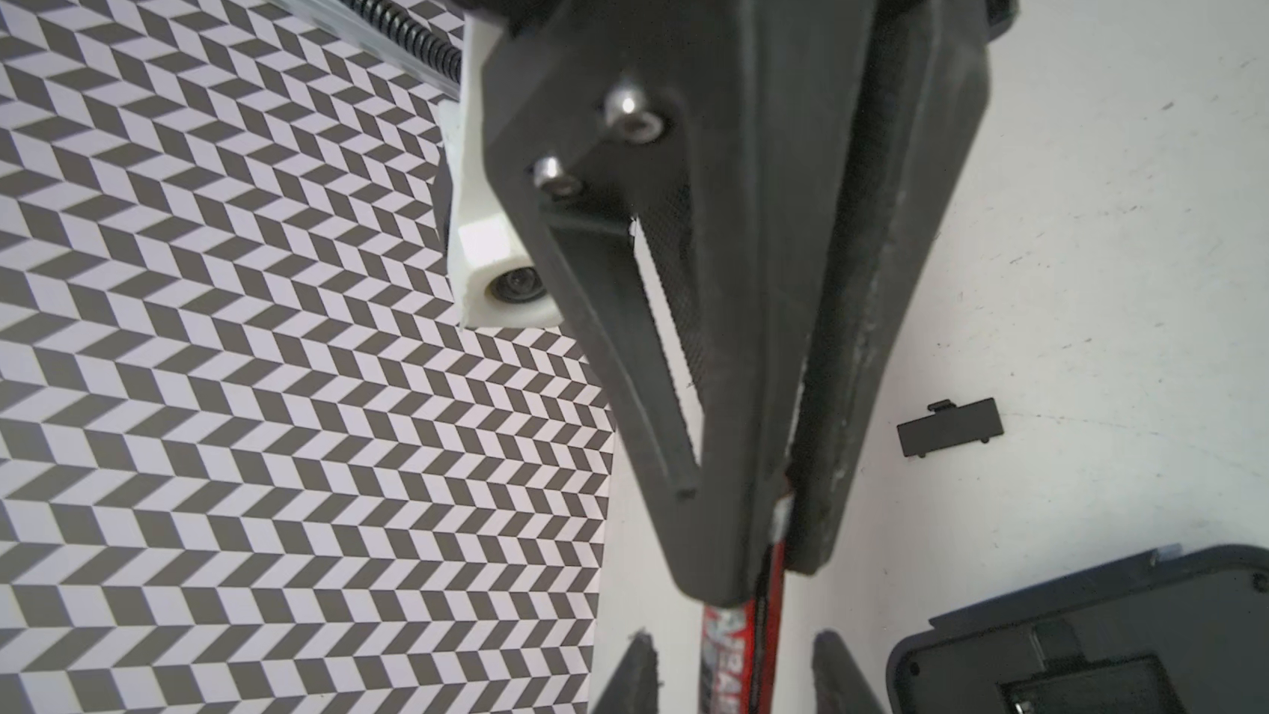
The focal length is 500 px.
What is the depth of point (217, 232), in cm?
44.7
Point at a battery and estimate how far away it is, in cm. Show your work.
Location: (728, 687)
Endpoints: (703, 624), (778, 631)
Apparent span = √((778 - 703)² + (631 - 624)²) = 75 px
Actual span ≈ 1.3 cm
Depth = focal length · actual span / apparent span = 500 · 1.3 / 75 = 8.7 cm
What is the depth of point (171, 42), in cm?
45.8
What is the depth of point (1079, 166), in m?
0.229
